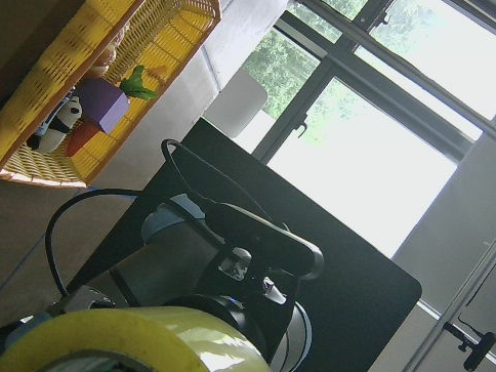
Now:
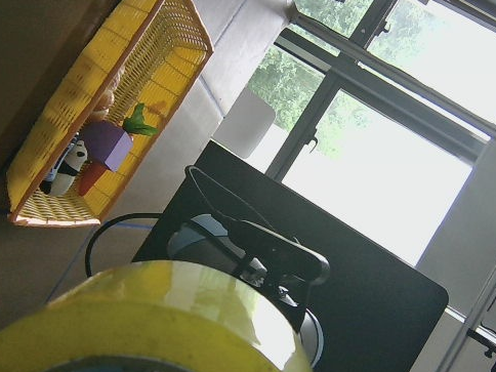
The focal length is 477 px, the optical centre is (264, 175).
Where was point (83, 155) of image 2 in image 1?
[77, 112]
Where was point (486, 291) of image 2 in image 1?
[466, 289]
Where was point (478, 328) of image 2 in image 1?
[455, 322]
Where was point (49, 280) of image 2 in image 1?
[27, 242]
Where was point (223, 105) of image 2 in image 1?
[221, 79]
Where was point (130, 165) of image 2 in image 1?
[123, 129]
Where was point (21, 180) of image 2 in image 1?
[8, 132]
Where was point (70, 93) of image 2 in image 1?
[70, 44]
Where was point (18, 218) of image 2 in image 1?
[2, 172]
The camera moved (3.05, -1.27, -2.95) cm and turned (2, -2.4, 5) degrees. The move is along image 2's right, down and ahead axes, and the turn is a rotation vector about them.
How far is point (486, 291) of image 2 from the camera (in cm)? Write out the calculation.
In image 1: (466, 289)
Lens distortion: small
With the camera's turn undone = (466, 289) rotated by (-2, 2.4, -5) degrees = (502, 290)
Shift in x = 502 - 486 = 16 px
Pixels from centre = 502 - 264 = 238 px
Depth = (focal length * move right - pixels from centre * move ahead) / shift = (477 * 3.05 - 238 * (-2.95)) / 16 = (1454.85 - (-702.1)) / 16 = 2156.95 / 16 = 134.8 cm
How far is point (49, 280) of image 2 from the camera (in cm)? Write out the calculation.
In image 1: (27, 242)
Lens distortion: small
With the camera's turn undone = (27, 242) rotated by (-2, 2.4, -5) degrees = (57, 277)
Shift in x = 57 - 49 = 8 px, too small to triangulate
Estimated depth ~ 100.0 cm
